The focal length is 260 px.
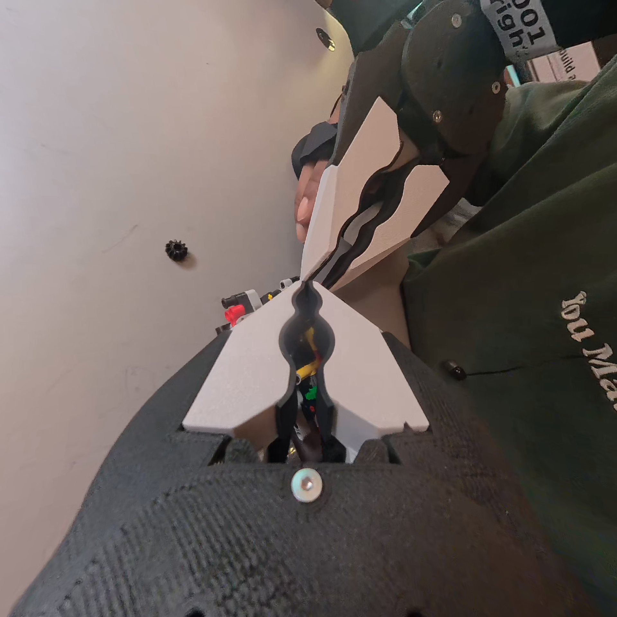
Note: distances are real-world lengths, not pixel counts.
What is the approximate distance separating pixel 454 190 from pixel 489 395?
0.189 meters

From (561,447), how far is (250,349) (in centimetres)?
25.8

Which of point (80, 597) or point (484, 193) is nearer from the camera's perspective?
point (80, 597)

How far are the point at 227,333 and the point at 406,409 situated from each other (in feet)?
0.211

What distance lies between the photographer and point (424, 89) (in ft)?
0.438

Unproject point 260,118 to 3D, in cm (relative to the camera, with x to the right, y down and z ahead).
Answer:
(-4.8, -19.1, 26.0)

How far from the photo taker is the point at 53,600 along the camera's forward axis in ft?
0.130

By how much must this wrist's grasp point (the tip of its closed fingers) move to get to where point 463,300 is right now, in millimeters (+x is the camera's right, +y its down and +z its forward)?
(158, 6, 112)

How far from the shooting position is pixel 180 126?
0.206 m

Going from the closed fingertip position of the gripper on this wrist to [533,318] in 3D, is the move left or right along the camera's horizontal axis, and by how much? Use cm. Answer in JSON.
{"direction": "right", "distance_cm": 19.4}

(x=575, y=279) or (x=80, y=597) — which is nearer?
(x=80, y=597)

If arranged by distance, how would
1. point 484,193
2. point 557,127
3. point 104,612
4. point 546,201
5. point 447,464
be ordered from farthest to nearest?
point 484,193 > point 557,127 > point 546,201 > point 447,464 > point 104,612

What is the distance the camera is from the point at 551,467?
20.2 cm

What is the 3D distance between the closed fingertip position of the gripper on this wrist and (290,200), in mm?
140

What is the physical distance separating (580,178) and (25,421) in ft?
1.371

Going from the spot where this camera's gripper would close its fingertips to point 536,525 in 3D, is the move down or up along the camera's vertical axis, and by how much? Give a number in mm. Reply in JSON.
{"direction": "down", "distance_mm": 55}

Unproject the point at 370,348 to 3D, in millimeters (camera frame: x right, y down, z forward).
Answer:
(21, 14, 89)

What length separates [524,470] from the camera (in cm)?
21.4

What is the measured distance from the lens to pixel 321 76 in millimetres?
350

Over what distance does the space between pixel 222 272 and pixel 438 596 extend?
0.188m

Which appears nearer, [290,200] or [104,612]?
[104,612]

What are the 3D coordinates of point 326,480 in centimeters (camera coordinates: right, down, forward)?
(0.3, 3.4, 5.1)

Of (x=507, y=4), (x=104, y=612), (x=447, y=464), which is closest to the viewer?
(x=104, y=612)

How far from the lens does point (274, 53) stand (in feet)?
0.992

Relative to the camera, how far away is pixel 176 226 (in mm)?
182

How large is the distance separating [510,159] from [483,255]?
0.138 m

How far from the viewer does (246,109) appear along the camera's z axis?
0.830ft
